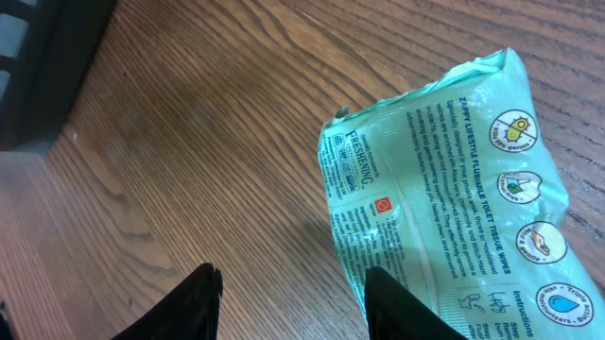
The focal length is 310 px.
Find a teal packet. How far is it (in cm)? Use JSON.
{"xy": [446, 194], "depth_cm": 9.9}
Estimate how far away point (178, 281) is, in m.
0.19
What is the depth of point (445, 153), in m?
0.10
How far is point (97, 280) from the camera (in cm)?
22.5
